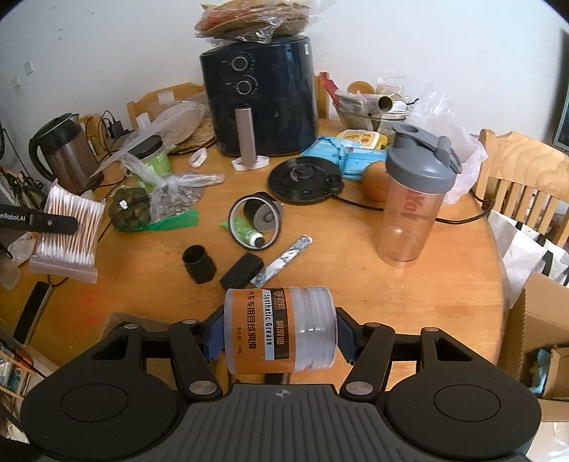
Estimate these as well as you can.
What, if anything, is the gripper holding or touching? A clear ribbed jar or lid.
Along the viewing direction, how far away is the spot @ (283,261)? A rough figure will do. ~16 inches
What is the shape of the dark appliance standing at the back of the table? It is roughly cylindrical.
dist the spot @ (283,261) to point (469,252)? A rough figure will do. ~13 inches
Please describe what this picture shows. A black gripper holds a clear, ribbed cylindrical object in front of a cluttered wooden table bearing a blender-like cup, a roll of tape, plastic bags and a large black appliance, with chairs around it.
